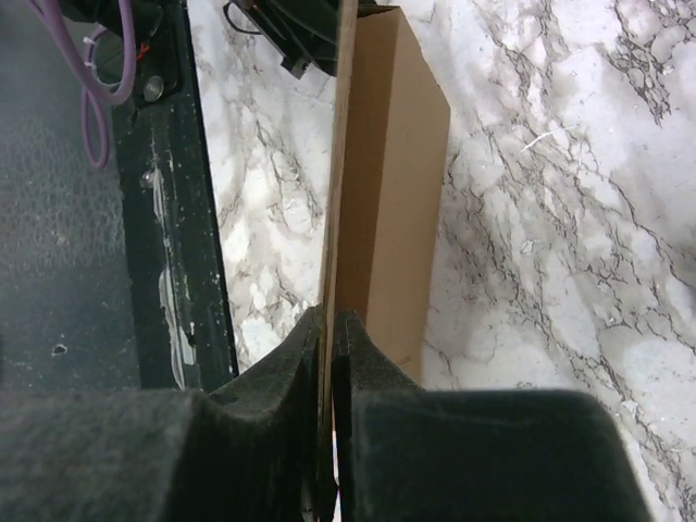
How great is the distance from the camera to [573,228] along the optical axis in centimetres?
30.0

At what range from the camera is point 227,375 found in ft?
1.358

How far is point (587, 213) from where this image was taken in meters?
0.297

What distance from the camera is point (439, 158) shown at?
0.323 metres

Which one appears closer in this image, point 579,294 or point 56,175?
point 579,294

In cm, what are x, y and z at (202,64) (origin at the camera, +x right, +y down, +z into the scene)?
(-16.1, -21.7, 46.4)

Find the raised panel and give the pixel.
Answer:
(335,152)

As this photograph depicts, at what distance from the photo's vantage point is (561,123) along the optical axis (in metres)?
0.309

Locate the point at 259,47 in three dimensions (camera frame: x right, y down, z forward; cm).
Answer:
(-9.2, -22.0, 43.3)

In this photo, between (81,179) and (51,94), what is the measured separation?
5.86 inches

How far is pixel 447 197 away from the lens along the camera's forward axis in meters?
0.339

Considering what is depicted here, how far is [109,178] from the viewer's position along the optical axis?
1.668 ft

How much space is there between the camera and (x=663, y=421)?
0.885 feet

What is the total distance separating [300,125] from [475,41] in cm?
16.7

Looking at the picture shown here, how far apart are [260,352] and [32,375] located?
354 millimetres

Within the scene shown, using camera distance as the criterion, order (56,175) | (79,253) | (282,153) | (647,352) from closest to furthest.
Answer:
1. (647,352)
2. (282,153)
3. (79,253)
4. (56,175)

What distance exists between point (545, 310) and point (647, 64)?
182mm
